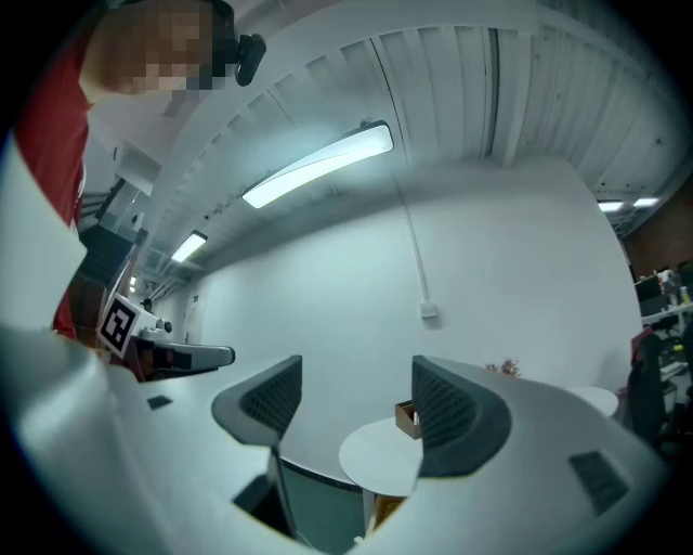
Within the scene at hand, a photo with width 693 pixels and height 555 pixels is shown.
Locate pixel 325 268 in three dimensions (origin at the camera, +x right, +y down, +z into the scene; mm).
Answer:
(-223, -65, 1360)

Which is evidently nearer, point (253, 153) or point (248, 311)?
point (253, 153)

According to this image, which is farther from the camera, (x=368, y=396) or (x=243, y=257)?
(x=243, y=257)

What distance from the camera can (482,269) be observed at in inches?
34.74

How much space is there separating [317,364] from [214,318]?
6.034 feet

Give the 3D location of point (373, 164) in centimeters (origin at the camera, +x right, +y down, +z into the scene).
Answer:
(19.4, -102.3, 131.7)

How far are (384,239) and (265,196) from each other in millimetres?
1013

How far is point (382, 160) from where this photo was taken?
128.3cm

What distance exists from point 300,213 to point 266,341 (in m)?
1.419

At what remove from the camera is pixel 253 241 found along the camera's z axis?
2.005 meters

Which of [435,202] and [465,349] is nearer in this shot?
[465,349]

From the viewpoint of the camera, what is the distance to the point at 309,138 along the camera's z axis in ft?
3.453

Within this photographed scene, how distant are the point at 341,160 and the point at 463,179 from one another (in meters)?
1.061

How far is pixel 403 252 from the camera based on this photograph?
1139 mm

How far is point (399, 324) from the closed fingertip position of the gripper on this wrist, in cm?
96.4

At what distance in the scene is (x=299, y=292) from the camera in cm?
138.4

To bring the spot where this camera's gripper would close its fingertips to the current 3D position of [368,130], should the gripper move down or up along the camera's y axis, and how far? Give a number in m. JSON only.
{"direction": "up", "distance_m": 0.880}

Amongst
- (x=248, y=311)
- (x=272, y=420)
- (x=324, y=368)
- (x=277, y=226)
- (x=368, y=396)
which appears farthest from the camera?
(x=277, y=226)

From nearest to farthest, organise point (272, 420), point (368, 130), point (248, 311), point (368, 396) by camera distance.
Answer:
point (272, 420), point (368, 130), point (368, 396), point (248, 311)

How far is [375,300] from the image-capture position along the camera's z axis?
1.099 metres

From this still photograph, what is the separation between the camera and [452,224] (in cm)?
105.8

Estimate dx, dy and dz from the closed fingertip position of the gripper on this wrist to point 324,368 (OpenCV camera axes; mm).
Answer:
(-190, 607, 964)

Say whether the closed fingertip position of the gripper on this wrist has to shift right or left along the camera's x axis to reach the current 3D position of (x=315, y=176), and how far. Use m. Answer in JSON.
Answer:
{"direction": "left", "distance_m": 0.247}

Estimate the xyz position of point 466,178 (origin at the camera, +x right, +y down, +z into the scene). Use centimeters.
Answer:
(99.4, -85.0, 112.3)

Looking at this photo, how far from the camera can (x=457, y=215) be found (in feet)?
3.485

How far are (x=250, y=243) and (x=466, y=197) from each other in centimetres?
250.7

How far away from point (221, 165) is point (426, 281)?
2015 mm
